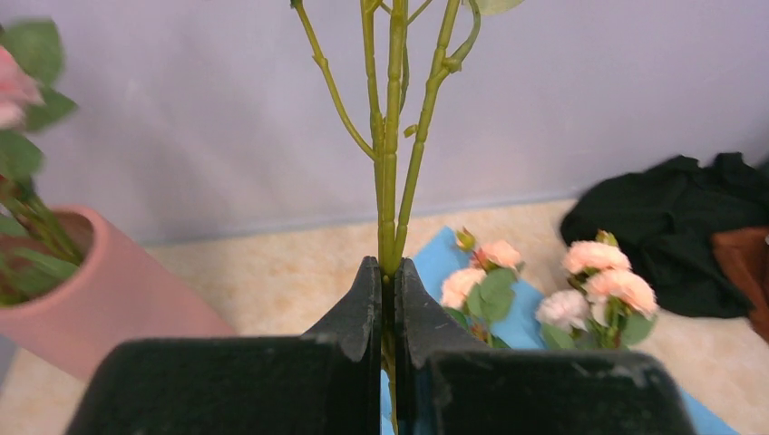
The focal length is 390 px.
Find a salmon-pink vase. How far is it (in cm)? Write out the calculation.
Position in the image: (121, 301)
Opposite edges: (83, 380), (153, 258)
Size in pixels = √((153 - 83)² + (380 - 258)²) = 141 px
Real size ≈ 10.7 cm
Distance = focal length × real size / size in pixels = 390 × 10.7 / 141 = 29.6 cm
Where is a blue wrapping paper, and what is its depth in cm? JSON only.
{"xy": [439, 260], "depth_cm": 57.6}
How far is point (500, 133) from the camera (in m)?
0.530
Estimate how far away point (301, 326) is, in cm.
51.3
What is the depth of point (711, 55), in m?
0.479
